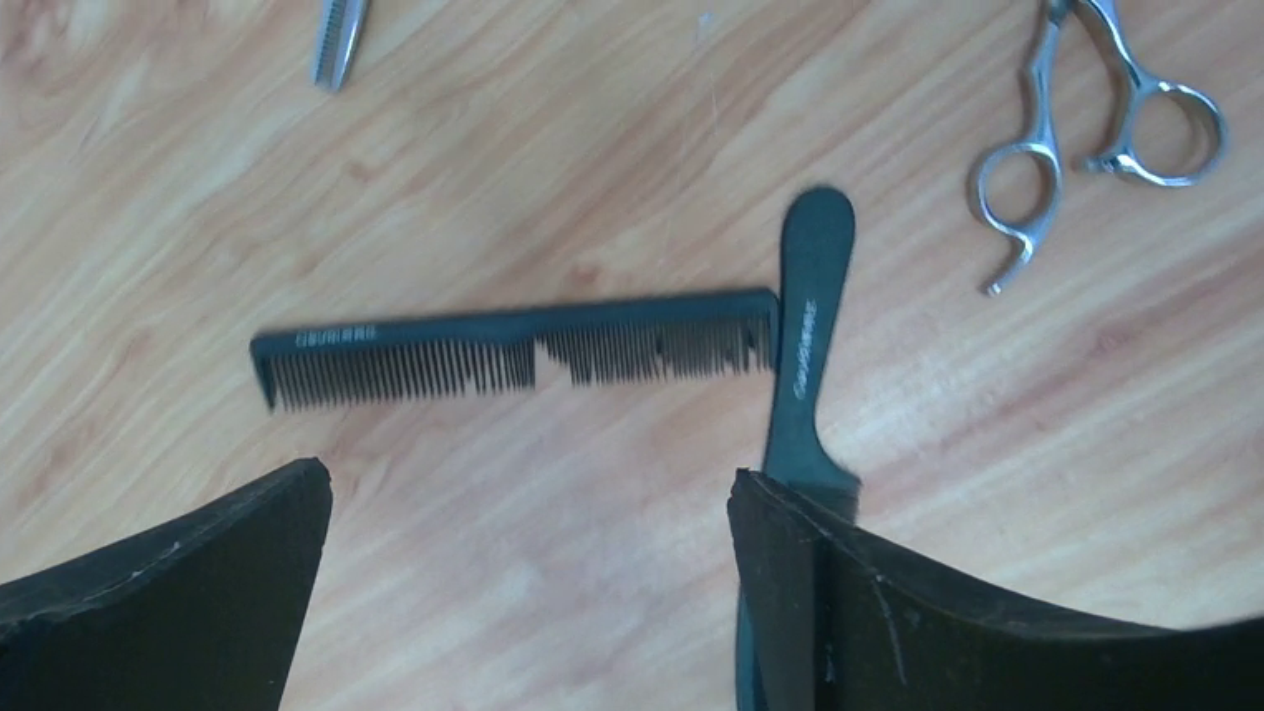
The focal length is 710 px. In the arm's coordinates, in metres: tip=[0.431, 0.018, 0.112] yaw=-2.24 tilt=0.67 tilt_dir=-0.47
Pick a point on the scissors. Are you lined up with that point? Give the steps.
Scissors: at (1115, 161)
Where the gripper would land if lowered straight down: (586, 384)
Error right in the picture ≈ 0.152 m
Error up in the picture ≈ 0.068 m
Picture right, in the arm's axes = (cos(yaw), sin(yaw)) = (cos(-2.24), sin(-2.24)) = (-0.620, -0.784)
Picture up, in the arm's axes = (-sin(yaw), cos(yaw)) = (0.784, -0.620)
Move = error right × picture right + error up × picture up = 0.152 × (-0.620, -0.784) + 0.068 × (0.784, -0.620) = (-0.041, -0.161) m
Goal = tip + move = (0.431, 0.018) + (-0.041, -0.161) = (0.390, -0.143) m
Length of the move = √((-0.041)² + (-0.161)²) = 0.166 m
Lined up (within 0.02 m)? 0.166 ≥ 0.02, so no
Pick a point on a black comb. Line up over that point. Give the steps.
Black comb: at (694, 335)
Where the gripper would land if lowered straight down: (586, 384)
Error right in the picture ≈ 0.035 m
Error up in the picture ≈ 0.017 m
Picture right, in the arm's axes = (cos(yaw), sin(yaw)) = (cos(-2.24), sin(-2.24)) = (-0.620, -0.784)
Picture up, in the arm's axes = (-sin(yaw), cos(yaw)) = (0.784, -0.620)
Move = error right × picture right + error up × picture up = 0.035 × (-0.620, -0.784) + 0.017 × (0.784, -0.620) = (-0.008, -0.038) m
Goal = tip + move = (0.431, 0.018) + (-0.008, -0.038) = (0.423, -0.020) m
Length of the move = √((-0.008)² + (-0.038)²) = 0.039 m
Lined up to begin with (within 0.02 m)? 0.039 ≥ 0.02, so no
